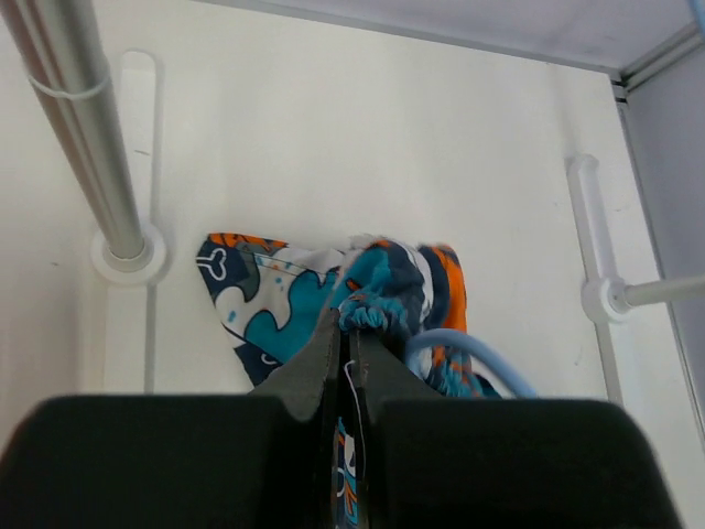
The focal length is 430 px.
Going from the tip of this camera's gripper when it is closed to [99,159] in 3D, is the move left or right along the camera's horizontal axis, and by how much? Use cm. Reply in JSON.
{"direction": "left", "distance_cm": 10.4}

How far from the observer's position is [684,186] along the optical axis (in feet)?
2.041

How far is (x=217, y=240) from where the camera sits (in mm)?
377

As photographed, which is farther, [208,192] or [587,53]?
[587,53]

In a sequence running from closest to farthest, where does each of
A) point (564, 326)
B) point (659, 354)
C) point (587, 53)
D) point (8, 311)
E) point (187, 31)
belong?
point (8, 311), point (187, 31), point (564, 326), point (659, 354), point (587, 53)

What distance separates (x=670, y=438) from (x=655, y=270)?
0.704ft

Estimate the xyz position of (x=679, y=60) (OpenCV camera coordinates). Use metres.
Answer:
(0.473, -0.304, 0.619)

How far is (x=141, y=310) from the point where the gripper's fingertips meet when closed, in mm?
254

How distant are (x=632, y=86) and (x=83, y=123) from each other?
793mm

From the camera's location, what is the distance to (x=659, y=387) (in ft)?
1.746

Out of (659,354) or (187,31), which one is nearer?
(187,31)

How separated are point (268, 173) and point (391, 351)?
1.086ft

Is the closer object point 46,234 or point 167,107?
point 46,234

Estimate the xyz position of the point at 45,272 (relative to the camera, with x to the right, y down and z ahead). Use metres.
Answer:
(-0.245, 0.003, 0.338)

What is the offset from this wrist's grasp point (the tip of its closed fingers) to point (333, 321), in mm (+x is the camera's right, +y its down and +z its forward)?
(-5, -3, -17)

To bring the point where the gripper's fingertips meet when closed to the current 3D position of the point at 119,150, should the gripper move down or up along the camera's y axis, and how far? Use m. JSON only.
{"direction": "up", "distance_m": 0.070}

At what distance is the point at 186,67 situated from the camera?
41.7 centimetres

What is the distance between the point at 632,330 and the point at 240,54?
566 mm

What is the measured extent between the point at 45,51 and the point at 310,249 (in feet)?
0.991

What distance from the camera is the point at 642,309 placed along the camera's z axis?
55.3 cm

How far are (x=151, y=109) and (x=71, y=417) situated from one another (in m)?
0.410

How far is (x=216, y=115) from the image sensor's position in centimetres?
41.6

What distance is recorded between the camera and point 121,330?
0.332 m

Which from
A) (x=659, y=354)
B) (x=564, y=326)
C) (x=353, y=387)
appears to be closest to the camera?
(x=353, y=387)

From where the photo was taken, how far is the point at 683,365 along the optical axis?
0.565 m

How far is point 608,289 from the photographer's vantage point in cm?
50.1

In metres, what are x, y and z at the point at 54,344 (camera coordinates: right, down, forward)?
(-0.232, 0.059, 0.329)
